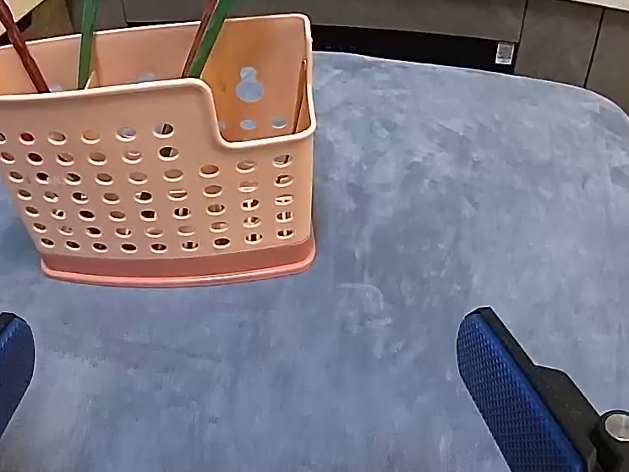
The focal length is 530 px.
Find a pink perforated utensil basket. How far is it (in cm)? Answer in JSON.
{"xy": [141, 178], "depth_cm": 27.5}
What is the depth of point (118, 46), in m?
0.290
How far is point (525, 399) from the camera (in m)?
0.083
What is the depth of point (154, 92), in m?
0.237
